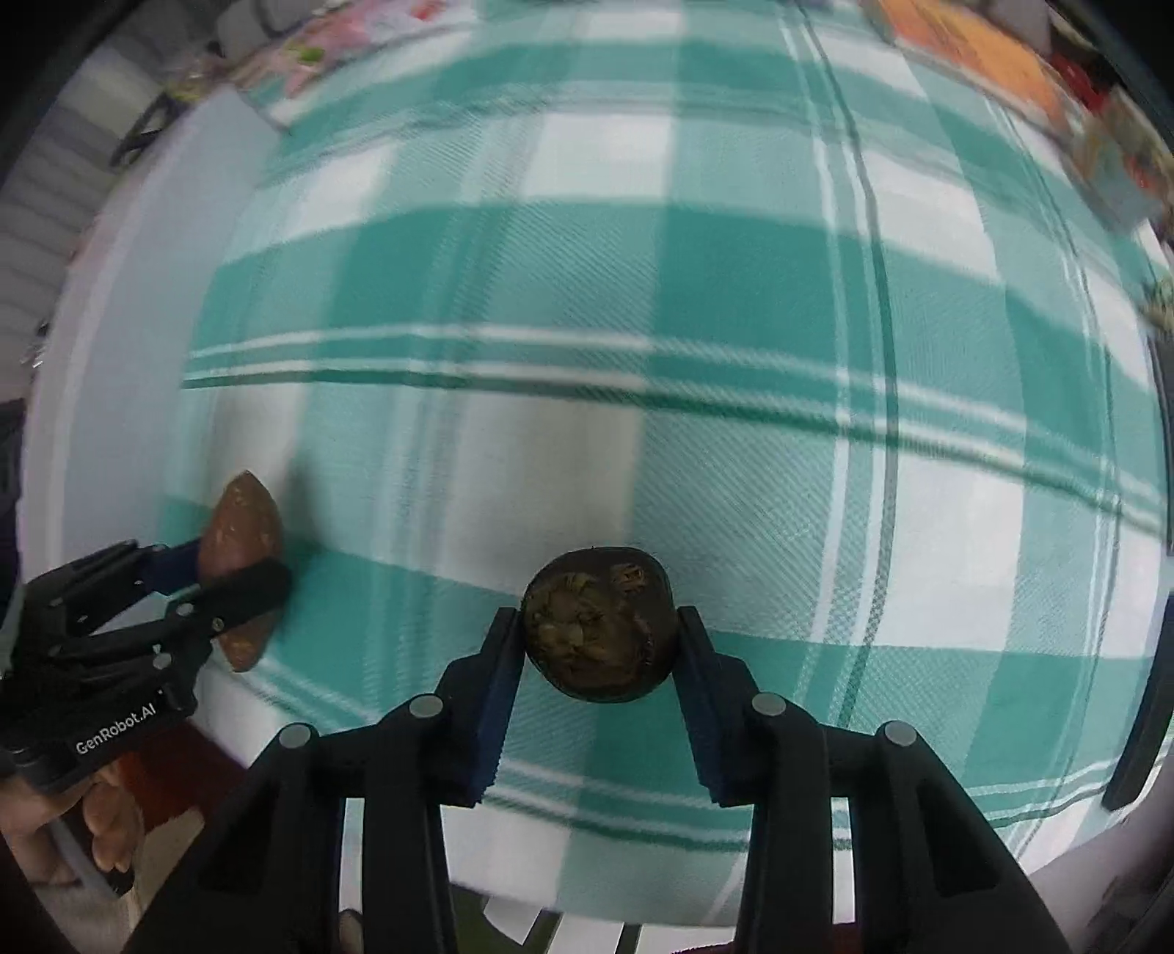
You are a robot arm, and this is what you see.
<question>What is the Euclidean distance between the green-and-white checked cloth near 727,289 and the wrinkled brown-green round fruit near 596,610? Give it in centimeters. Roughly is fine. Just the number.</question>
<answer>14</answer>
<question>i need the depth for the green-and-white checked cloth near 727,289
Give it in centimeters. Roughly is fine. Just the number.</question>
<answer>16</answer>
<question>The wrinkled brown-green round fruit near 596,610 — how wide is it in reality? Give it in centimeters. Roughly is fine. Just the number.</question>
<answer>4</answer>
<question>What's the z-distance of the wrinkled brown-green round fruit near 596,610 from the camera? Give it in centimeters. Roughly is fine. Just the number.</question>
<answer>10</answer>
